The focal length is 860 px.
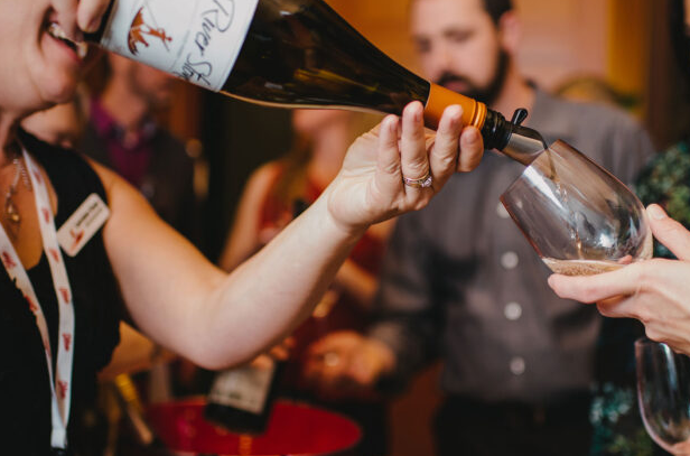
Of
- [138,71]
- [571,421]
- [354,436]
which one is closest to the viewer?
[354,436]

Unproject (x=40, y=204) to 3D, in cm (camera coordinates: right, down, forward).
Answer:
(-38, -3, 110)

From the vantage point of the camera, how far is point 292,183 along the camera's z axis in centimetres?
295

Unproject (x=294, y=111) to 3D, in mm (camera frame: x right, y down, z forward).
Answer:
(-209, -484, 3620)

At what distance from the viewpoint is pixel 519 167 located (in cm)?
248

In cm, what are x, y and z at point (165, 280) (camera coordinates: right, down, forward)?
(-24, 7, 118)

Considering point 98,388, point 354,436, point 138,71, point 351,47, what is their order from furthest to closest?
point 138,71, point 98,388, point 354,436, point 351,47

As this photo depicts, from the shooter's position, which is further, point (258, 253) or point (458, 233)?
point (458, 233)

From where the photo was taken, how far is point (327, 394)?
2.37m

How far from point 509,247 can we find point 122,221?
4.64ft

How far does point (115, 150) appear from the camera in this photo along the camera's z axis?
2.81m

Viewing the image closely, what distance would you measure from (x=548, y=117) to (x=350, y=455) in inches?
63.3

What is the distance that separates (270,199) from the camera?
296 cm

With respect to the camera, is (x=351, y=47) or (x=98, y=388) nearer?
(x=351, y=47)

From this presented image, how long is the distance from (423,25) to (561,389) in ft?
3.70

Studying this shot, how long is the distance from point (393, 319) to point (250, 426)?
3.83 ft

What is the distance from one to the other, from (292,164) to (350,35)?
6.62 feet

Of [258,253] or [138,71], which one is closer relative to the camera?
[258,253]

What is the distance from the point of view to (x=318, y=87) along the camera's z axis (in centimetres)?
105

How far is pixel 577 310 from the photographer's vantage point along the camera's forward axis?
2.24 m

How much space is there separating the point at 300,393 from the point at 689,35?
1.34 metres

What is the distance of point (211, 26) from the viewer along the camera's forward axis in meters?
0.80

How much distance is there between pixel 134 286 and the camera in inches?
47.4
